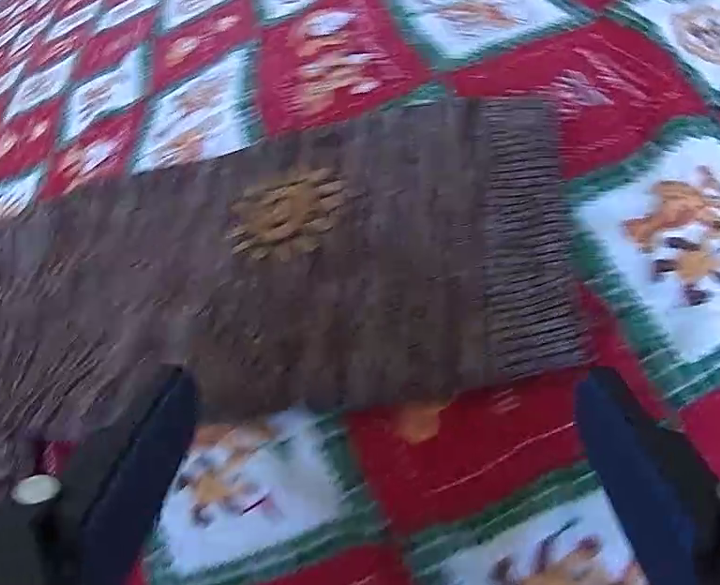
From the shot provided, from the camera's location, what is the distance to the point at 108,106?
0.409 meters

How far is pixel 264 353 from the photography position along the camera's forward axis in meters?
0.221

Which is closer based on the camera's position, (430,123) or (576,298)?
(576,298)

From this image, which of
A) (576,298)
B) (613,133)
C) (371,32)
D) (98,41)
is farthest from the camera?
(98,41)

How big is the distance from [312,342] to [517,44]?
0.613 ft

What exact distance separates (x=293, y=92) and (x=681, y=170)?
0.217 m

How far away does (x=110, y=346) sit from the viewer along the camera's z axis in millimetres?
252

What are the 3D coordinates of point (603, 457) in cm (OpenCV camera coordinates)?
(4.4, 3.2, 9.6)

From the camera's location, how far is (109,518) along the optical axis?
0.246 feet

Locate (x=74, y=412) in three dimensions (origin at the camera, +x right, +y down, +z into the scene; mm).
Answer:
(-127, 57, 231)

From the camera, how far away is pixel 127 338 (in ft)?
0.824

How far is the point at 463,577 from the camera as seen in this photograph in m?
0.154

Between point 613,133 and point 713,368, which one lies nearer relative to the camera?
point 713,368

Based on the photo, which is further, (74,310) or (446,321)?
(74,310)

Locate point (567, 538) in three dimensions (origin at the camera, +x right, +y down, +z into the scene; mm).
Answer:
(59, 74, 149)

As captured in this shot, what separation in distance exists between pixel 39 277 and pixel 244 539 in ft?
0.641

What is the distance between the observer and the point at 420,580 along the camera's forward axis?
158 mm

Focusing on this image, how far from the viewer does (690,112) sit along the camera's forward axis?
8.23 inches

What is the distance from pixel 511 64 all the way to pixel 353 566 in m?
0.236

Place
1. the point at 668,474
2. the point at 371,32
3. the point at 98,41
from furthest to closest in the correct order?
the point at 98,41 > the point at 371,32 > the point at 668,474

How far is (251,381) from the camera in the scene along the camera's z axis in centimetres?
21.6

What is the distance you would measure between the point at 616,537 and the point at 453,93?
0.693ft

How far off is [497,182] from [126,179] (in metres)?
0.225
